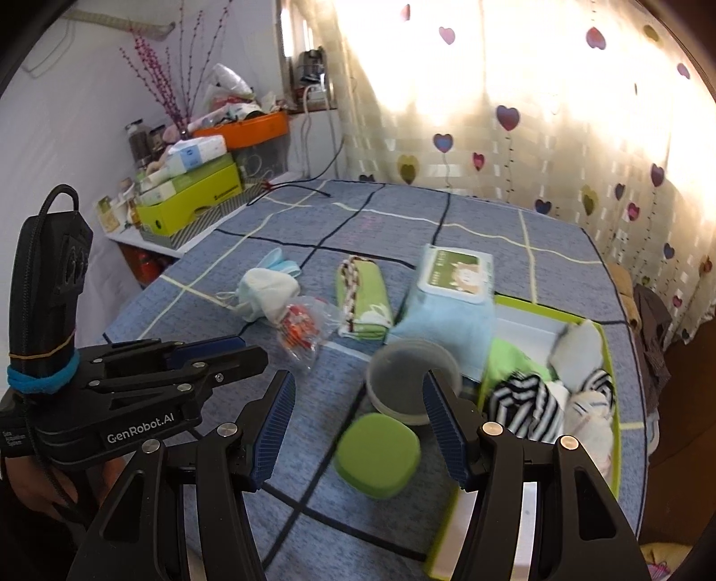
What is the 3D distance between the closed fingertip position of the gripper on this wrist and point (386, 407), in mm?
62

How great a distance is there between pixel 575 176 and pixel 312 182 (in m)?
0.682

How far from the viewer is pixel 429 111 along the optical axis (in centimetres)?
49.8

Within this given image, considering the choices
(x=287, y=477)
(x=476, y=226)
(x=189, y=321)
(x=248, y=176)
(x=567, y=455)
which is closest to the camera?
(x=567, y=455)

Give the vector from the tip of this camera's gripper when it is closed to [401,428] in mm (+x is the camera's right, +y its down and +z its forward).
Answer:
(28, 44, 36)

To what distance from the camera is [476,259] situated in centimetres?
28.1

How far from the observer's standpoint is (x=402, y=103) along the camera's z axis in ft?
1.671

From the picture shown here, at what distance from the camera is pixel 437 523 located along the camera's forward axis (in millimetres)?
155

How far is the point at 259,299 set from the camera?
297mm

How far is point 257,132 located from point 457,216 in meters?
0.565

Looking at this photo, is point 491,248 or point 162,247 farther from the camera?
point 162,247

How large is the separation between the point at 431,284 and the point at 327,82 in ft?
2.407

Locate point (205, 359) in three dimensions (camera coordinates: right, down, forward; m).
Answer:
(-0.085, 0.031, 0.136)

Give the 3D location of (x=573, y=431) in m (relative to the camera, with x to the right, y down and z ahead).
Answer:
(0.173, 0.102, 0.152)

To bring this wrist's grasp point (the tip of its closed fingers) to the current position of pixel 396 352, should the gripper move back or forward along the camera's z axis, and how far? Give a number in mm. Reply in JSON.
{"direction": "forward", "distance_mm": 81}

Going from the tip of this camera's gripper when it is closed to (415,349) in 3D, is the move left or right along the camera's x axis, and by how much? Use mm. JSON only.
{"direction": "right", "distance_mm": 45}

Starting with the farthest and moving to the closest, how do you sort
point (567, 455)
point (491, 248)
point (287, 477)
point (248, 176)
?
point (248, 176) → point (491, 248) → point (287, 477) → point (567, 455)

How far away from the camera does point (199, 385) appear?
11.3 cm

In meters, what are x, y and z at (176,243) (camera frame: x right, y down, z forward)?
(-0.397, -0.134, 0.502)

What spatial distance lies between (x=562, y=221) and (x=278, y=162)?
82.4 centimetres

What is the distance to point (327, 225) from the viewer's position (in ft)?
1.593

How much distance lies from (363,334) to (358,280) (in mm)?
63

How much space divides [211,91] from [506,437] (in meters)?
0.950

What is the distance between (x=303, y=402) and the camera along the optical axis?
24.3 centimetres

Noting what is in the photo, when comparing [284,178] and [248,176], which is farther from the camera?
[284,178]

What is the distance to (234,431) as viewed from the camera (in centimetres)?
7.4

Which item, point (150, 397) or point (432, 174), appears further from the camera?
point (432, 174)
